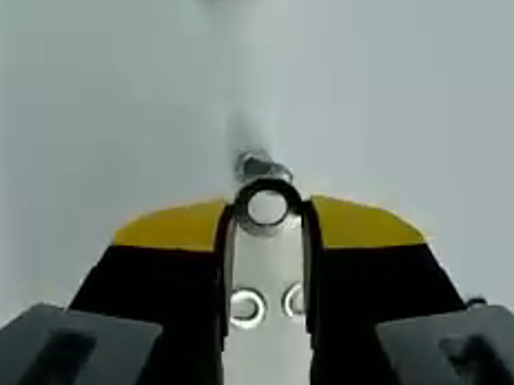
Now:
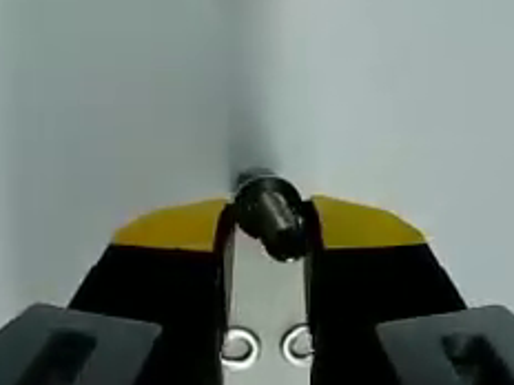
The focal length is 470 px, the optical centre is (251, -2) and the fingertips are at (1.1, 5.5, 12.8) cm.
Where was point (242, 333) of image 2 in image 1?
[248, 293]
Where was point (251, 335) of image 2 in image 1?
[256, 295]
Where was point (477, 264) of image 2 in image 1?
[474, 256]
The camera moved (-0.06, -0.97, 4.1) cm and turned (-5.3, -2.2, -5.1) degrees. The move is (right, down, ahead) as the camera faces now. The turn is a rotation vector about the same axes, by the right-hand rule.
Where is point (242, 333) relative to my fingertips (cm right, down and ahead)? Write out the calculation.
Same point in image 1: (248, 293)
Lens distortion: too large to triangulate
Depth by eye: about 13.8 cm
Right of the camera: about -0.3 cm
Down from the camera: about 12.1 cm
From the fingertips = (right, down, depth) - fingertips = (-0.3, 12.1, 13.8) - (1.1, 5.5, 12.8) = (-1.4, 6.6, 1.0) cm
Would closing now pinch that exact spot? no
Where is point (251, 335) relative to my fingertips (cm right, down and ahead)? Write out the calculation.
Same point in image 1: (256, 295)
Lens distortion: too large to triangulate
Depth by eye: about 13.8 cm
Right of the camera: about 0.0 cm
Down from the camera: about 12.2 cm
From the fingertips = (right, down, depth) - fingertips = (0.0, 12.2, 13.8) - (1.1, 5.5, 12.8) = (-1.1, 6.7, 1.0) cm
Would closing now pinch that exact spot? no
